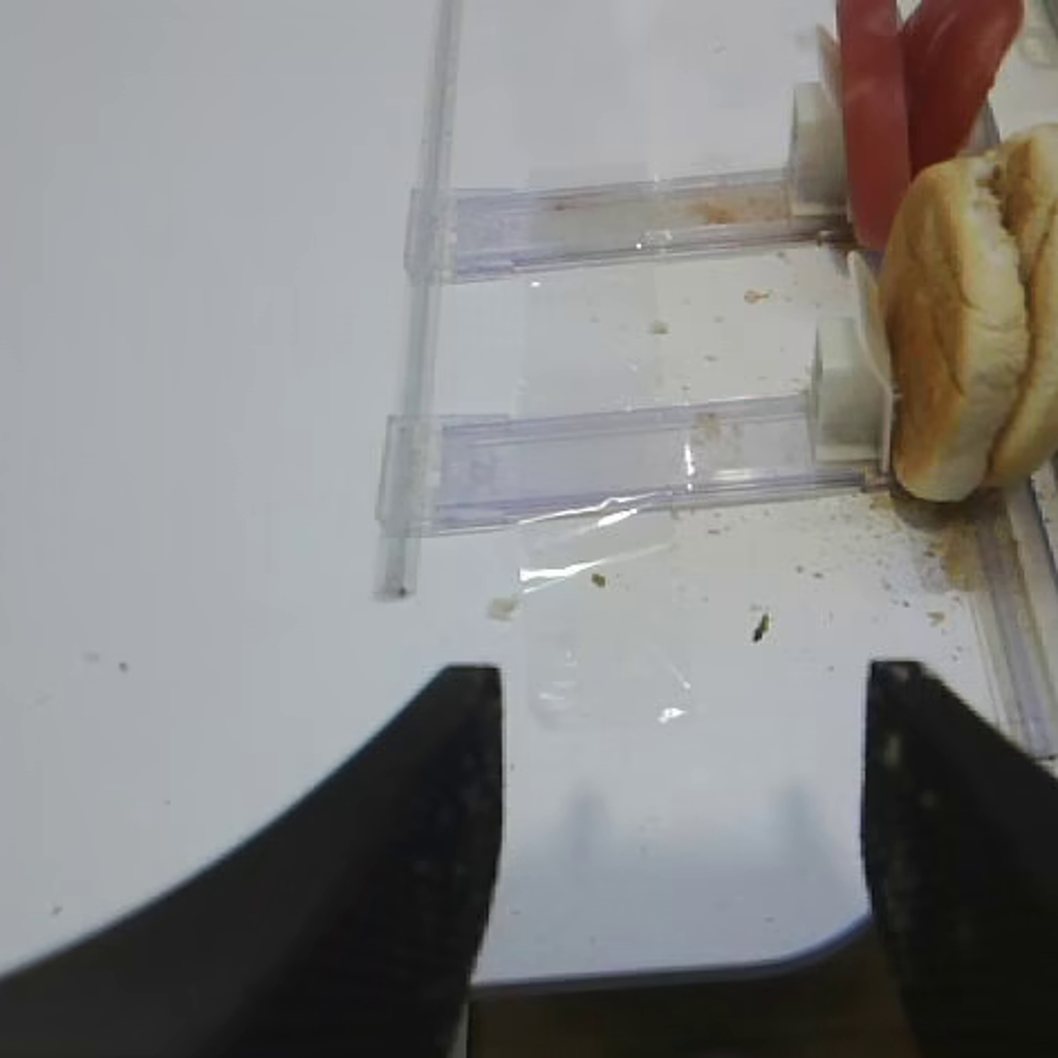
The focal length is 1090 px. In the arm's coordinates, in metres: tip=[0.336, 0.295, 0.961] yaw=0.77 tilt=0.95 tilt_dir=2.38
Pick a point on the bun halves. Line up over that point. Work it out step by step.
Bun halves: pixel (991, 303)
Going straight down, the gripper lands at: (714, 980)
Offset right in the image ~ 0.069 m
Offset up in the image ~ 0.127 m
Image right, in the arm's axes = (cos(yaw), sin(yaw)) = (cos(0.77), sin(0.77)) = (0.718, 0.696)
Image up, in the arm's axes = (-sin(yaw), cos(yaw)) = (-0.696, 0.718)
Move = offset right * image right + offset up * image up = 0.069 * (0.718, 0.696) + 0.127 * (-0.696, 0.718) = (-0.039, 0.139) m
Target = tip + move = (0.336, 0.295) + (-0.039, 0.139) = (0.297, 0.434) m
Length of the move = sqrt((-0.039)**2 + 0.139**2) = 0.144 m
Already lined up (within 0.02 m)? 0.144 >= 0.02, so no
